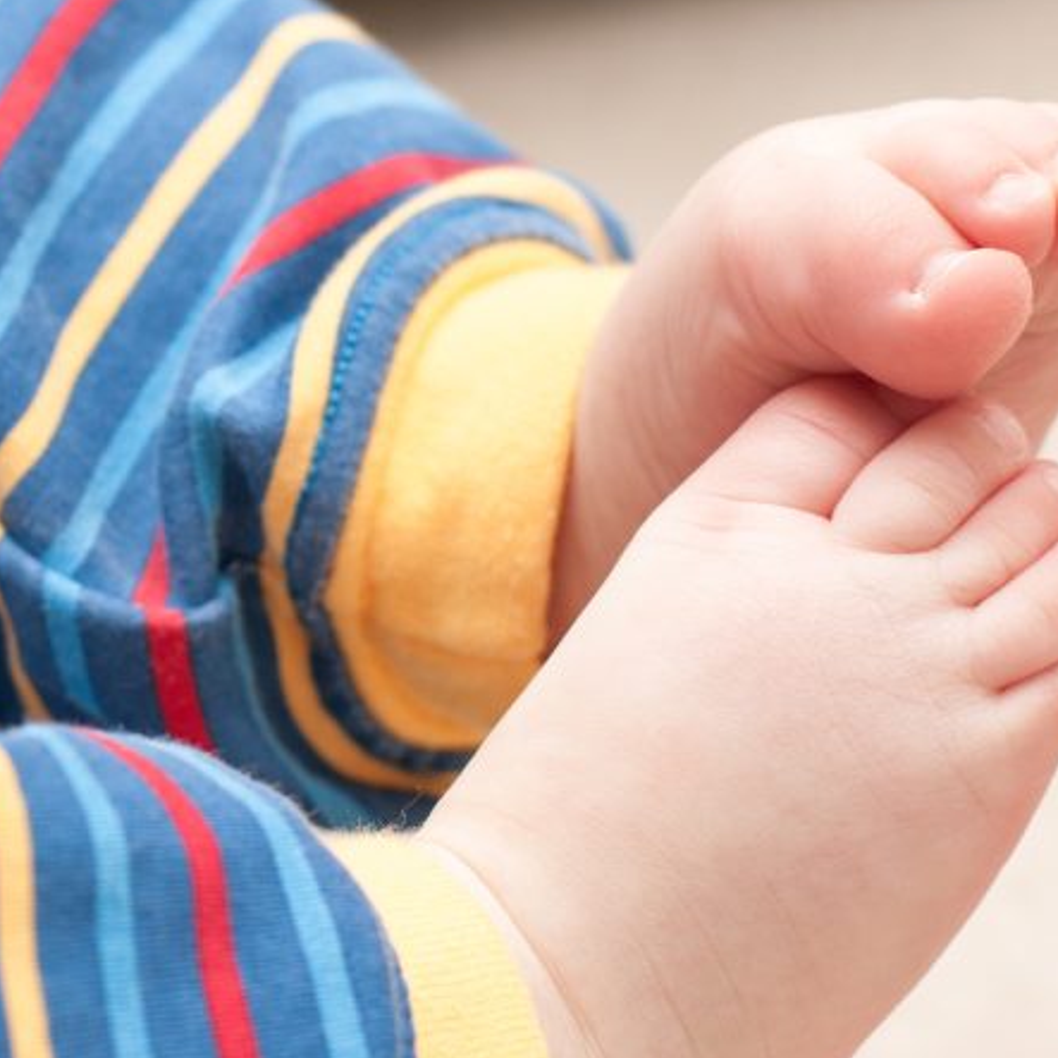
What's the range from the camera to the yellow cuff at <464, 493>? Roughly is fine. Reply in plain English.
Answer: Roughly 43 centimeters.
